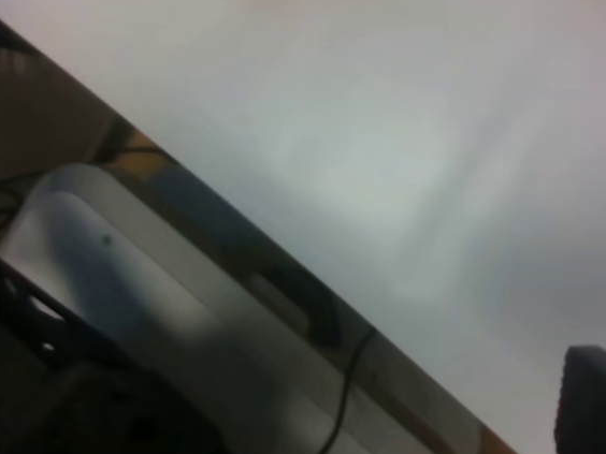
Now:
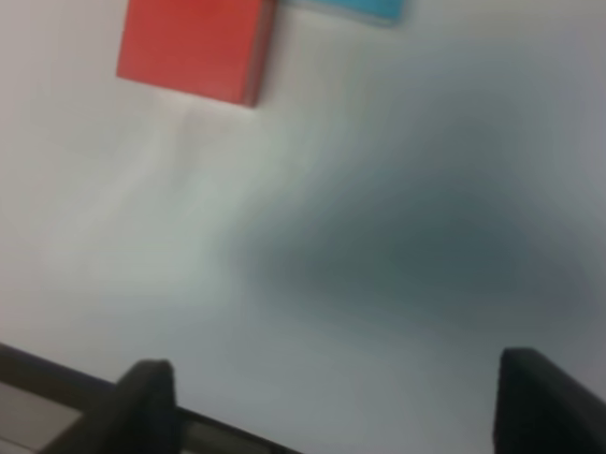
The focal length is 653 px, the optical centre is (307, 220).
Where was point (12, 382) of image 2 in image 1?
[117, 182]
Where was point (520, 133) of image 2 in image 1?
[489, 54]
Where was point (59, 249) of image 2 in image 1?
[153, 61]
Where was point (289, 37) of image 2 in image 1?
out of view
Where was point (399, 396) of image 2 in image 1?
[345, 231]
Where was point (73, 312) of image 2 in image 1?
[150, 108]
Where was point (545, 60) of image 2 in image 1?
[524, 1]
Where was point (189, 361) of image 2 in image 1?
[213, 163]
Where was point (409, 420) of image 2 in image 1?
[348, 250]
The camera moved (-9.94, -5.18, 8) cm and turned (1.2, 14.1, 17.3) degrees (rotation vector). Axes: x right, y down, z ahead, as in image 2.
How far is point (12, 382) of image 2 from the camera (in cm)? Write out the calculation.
Match in image 1: (117, 182)
Lens distortion: small
Corrected for the turn = (117, 182) rotated by (-1.2, -14.1, -17.3) degrees = (-73, 283)
Shift in y = 283 − 382 = -99 px
Pixels from centre = 283 − 220 = 63 px
Depth = (focal length × move down − pixels from centre × move ahead) ÷ shift = (653 × (-5.18) − 63 × 8) ÷ (-99) = (-3382.54 − 504) ÷ (-99) = -3886.54 ÷ (-99) = 39.3 cm
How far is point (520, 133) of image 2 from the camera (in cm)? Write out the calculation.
Match in image 1: (489, 54)
Lens distortion: small
Corrected for the turn = (489, 54) rotated by (-1.2, -14.1, -17.3) degrees = (273, 51)
Shift in x = 273 − 520 = -247 px
Pixels from centre = 273 − 307 = -34 px
Depth = (focal length × move right − pixels from centre × move ahead) ÷ shift = (653 × (-9.94) − (-34) × 8) ÷ (-247) = (-6490.82 − (-272)) ÷ (-247) = -6218.82 ÷ (-247) = 25.2 cm
